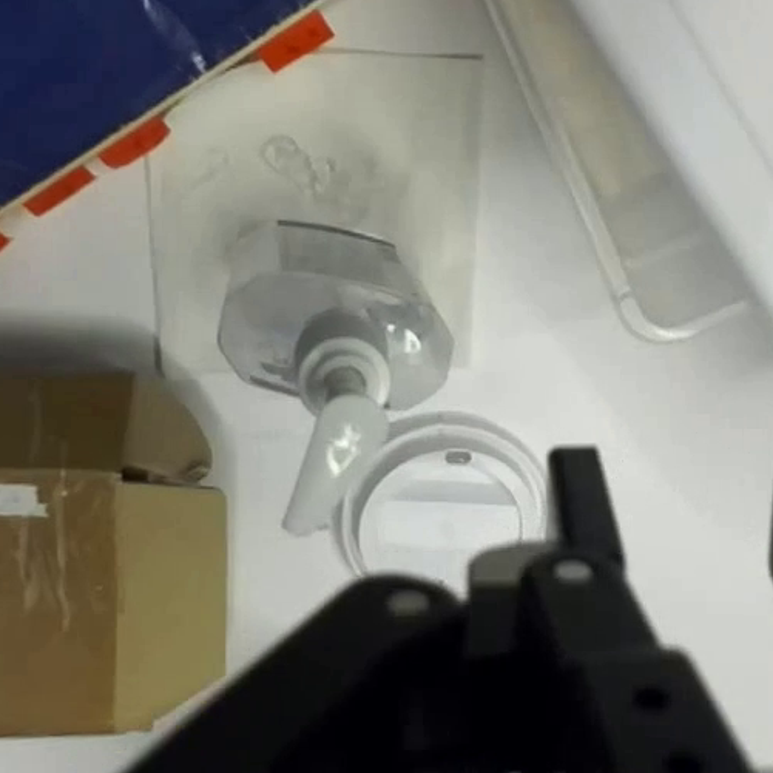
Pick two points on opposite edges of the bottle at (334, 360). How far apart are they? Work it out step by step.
Actual size ≈ 5.9 cm
Endpoints: (261, 387), (441, 322)
Size in the image = √((441 − 261)² + (387 − 322)²) = 191 px
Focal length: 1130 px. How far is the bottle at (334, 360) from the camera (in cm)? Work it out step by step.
Depth = focal length × actual size / size in the image = 1130 × 5.9 / 191 = 34.9 cm
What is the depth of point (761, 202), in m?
0.337
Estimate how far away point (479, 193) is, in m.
0.446
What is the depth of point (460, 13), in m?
0.421
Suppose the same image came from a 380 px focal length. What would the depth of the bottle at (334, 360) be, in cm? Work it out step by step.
Depth = focal length × actual size / size in the image = 380 × 5.9 / 191 = 11.7 cm
